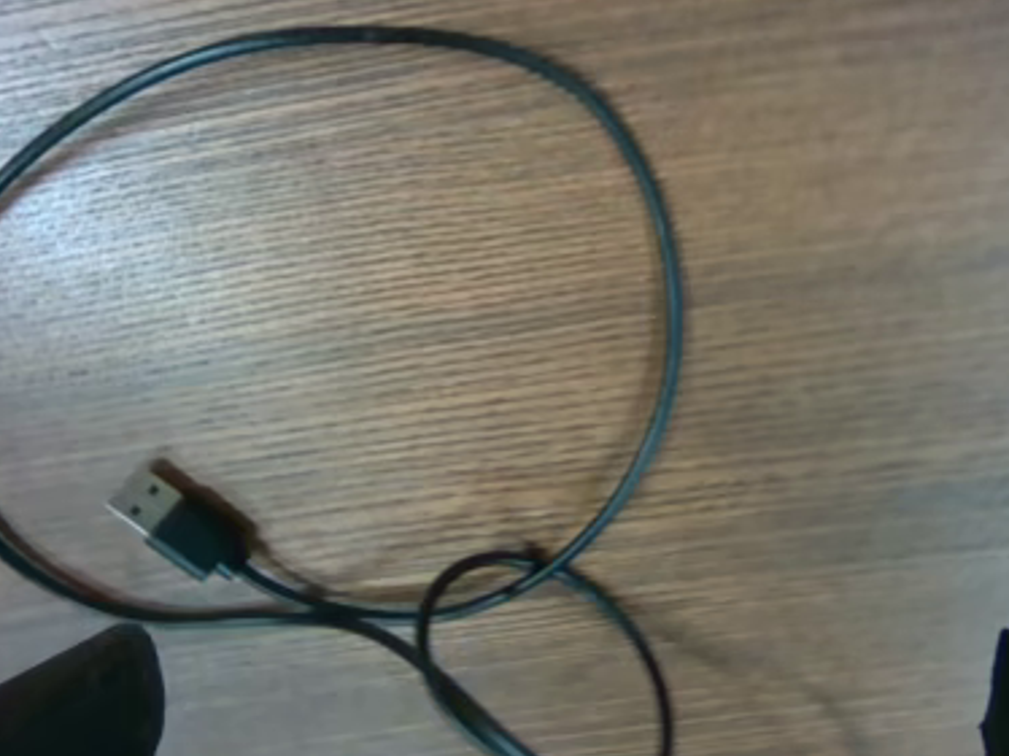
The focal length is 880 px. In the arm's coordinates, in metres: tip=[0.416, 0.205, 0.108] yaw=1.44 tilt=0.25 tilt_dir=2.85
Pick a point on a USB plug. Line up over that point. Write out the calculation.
USB plug: pixel (165, 511)
Going straight down, the gripper lands at: (570, 408)
Offset right in the picture ≈ -0.098 m
Offset up in the picture ≈ -0.025 m
Picture right, in the arm's axes = (cos(yaw), sin(yaw)) = (cos(1.44), sin(1.44)) = (0.130, 0.991)
Picture up, in the arm's axes = (-sin(yaw), cos(yaw)) = (-0.991, 0.130)
Move = offset right × picture right + offset up × picture up = -0.098 × (0.130, 0.991) + (-0.025) × (-0.991, 0.130) = (0.012, -0.100) m
New position = tip + move = (0.416, 0.205) + (0.012, -0.100) = (0.428, 0.105) m
Distance to move = √(0.012² + (-0.100)²) = 0.101 m
Lined up before the move (within 0.02 m)? 0.101 ≥ 0.02, so no
